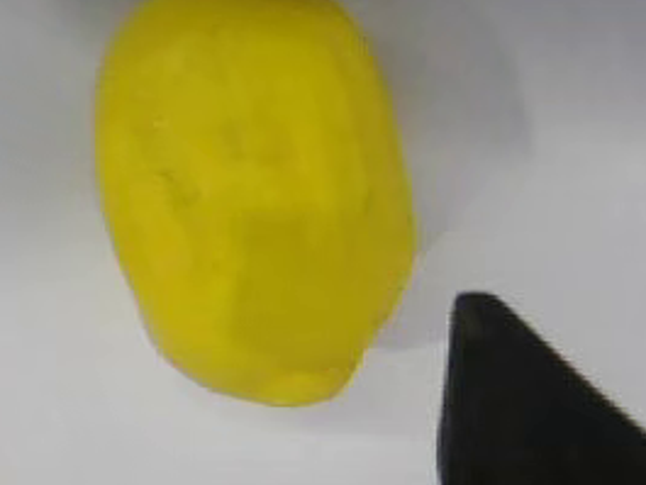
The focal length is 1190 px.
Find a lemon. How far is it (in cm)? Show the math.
Position in the image: (254, 181)
Edge pixels: (107, 217), (401, 149)
Size in pixels = sqrt((401 - 107)**2 + (217 - 149)**2) = 302 px
Real size ~ 4.5 cm
Depth = focal length * real size / size in pixels = 1190 * 4.5 / 302 = 17.7 cm
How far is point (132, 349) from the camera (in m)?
0.215
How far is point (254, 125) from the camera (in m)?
0.166
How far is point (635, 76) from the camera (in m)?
0.213
